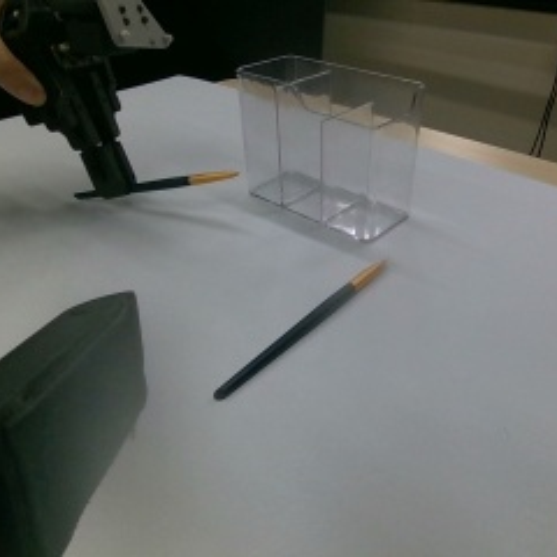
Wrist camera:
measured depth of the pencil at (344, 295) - 12.0 in
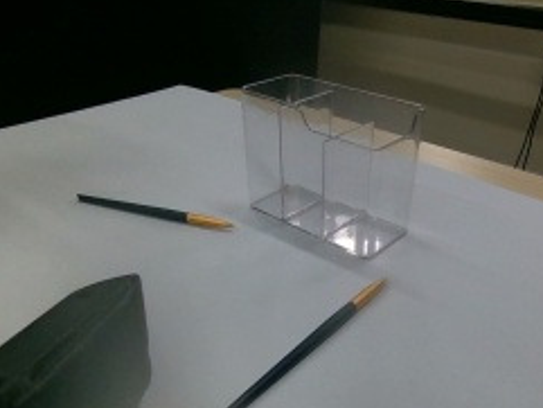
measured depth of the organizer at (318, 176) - 13.6 in
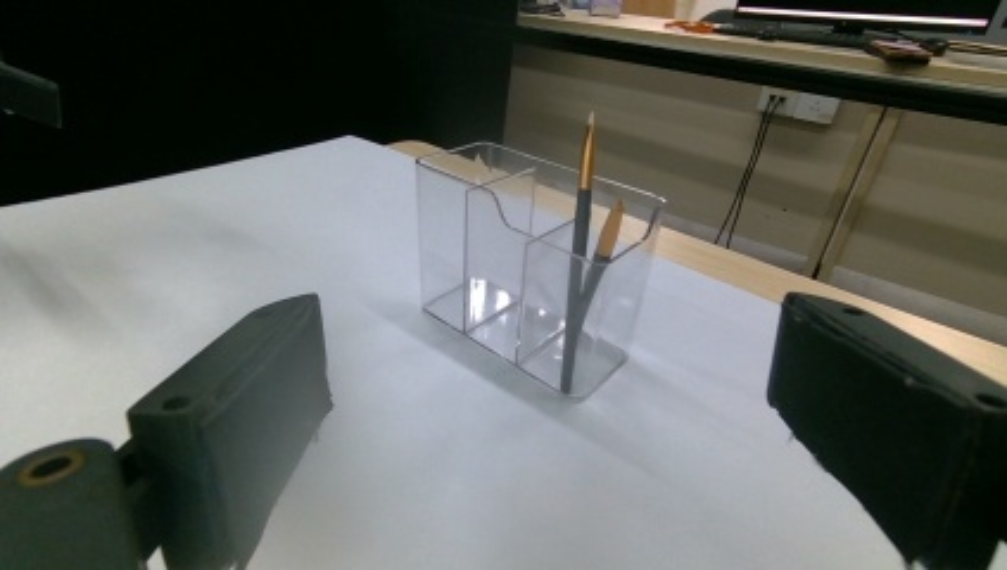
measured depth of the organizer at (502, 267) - 10.5 in
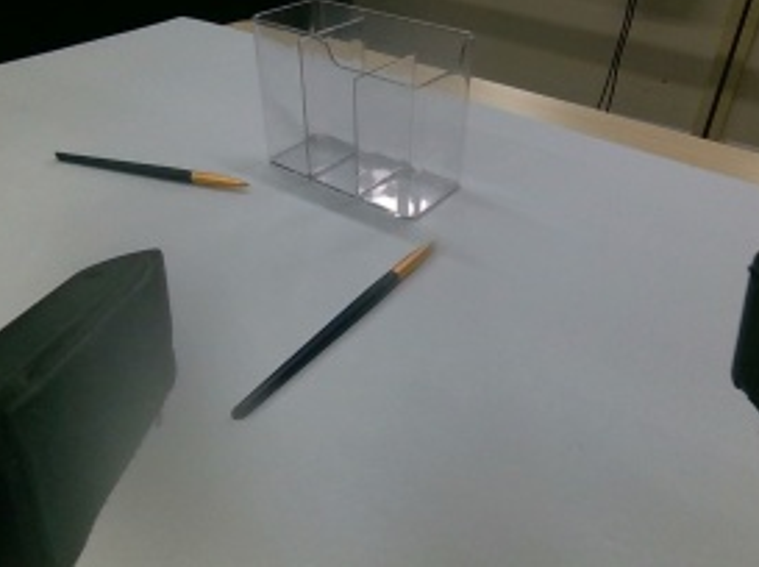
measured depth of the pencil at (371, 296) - 11.8 in
